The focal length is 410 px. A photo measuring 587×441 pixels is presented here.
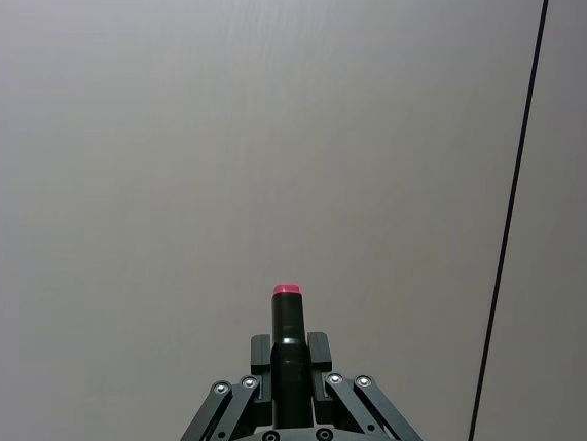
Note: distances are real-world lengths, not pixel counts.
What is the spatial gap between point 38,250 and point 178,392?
157 mm

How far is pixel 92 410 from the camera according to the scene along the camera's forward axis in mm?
312

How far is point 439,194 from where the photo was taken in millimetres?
327

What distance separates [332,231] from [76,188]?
20.3cm

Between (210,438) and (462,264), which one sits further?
(462,264)

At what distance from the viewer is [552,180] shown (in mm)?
330

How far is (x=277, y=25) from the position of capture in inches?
12.67

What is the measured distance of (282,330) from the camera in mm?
150

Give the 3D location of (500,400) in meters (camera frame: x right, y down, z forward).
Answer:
(0.166, 0.145, 0.326)

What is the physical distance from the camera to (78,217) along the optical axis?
1.016ft

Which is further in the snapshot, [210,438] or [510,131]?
[510,131]

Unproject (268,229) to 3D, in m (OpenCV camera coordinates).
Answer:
(-0.020, 0.007, 0.318)

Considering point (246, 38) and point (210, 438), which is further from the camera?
point (246, 38)

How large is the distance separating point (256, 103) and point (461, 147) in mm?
167

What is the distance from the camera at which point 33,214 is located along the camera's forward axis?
30.8cm

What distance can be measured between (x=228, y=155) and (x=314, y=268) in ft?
0.365

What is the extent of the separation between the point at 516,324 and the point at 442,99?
0.190m

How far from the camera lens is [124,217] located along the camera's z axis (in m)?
0.312

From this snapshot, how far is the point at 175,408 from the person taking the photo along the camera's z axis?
0.315m

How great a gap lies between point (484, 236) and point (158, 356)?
0.909 feet

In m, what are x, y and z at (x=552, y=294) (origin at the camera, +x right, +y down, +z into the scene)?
(0.207, 0.059, 0.328)
